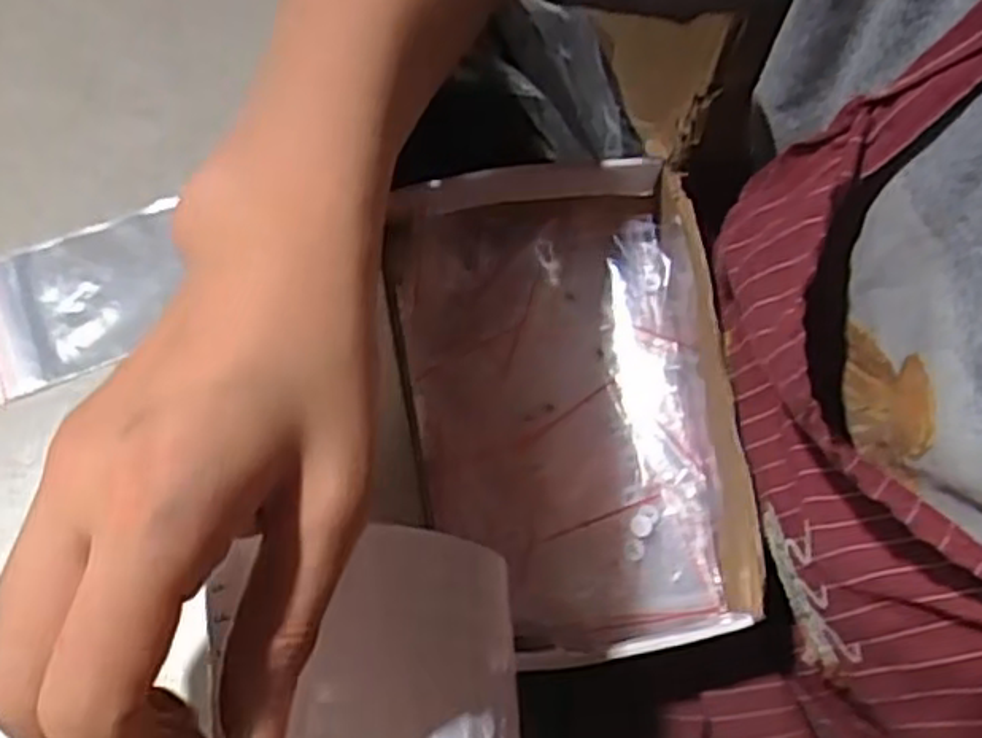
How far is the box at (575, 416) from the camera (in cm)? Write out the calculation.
Edge pixels: (521, 168), (620, 657)
Real size: about 23.4 cm
Apparent size = sqrt((620 - 521)^2 + (657 - 168)^2) = 499 px
Focal length: about 960 px
Depth = focal length * real size / apparent size = 960 * 23.4 / 499 = 45.0 cm
